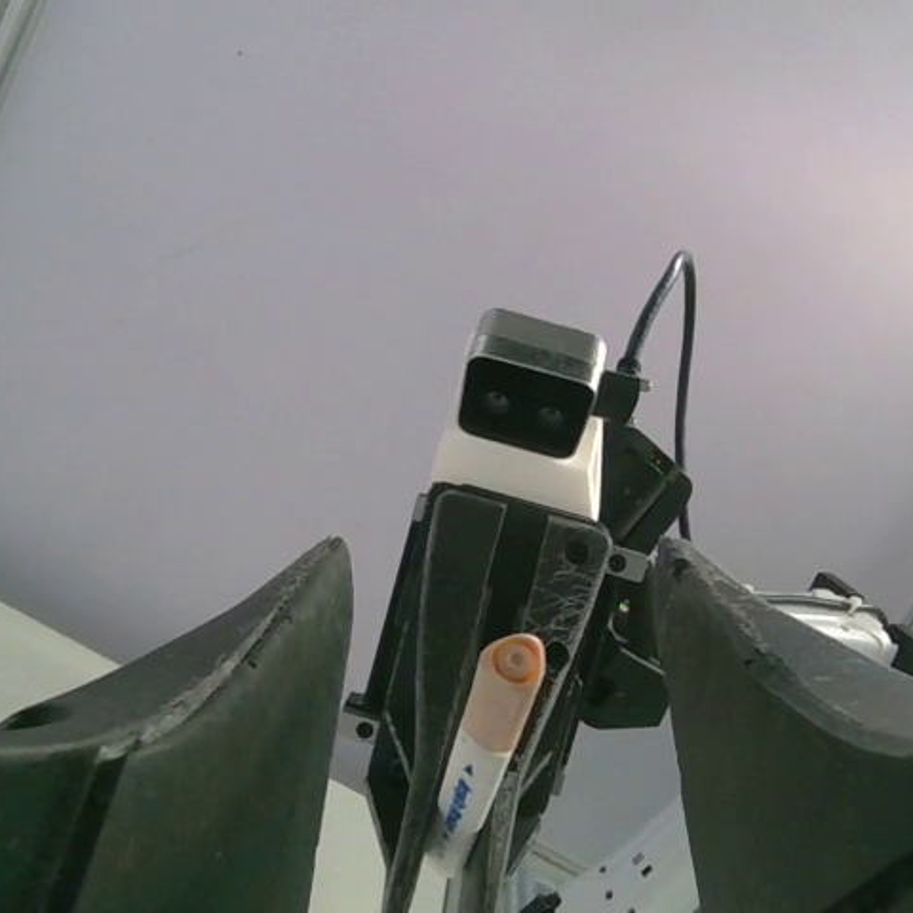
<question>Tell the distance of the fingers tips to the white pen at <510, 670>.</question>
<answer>0.024 m</answer>
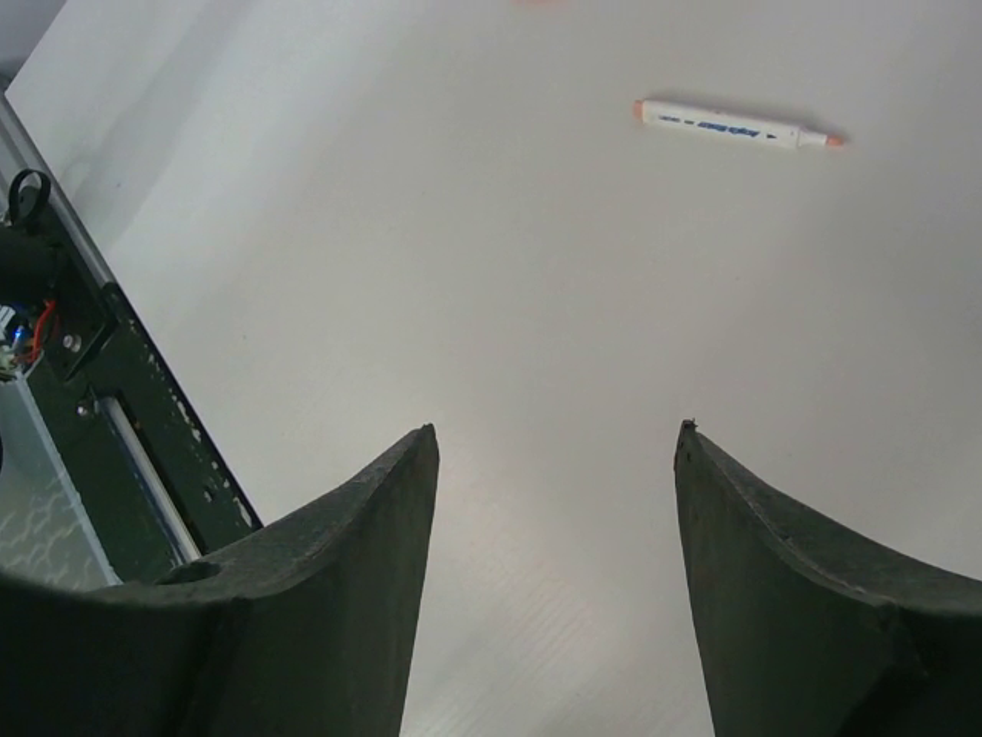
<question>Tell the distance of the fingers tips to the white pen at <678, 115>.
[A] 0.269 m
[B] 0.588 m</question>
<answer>[A] 0.269 m</answer>
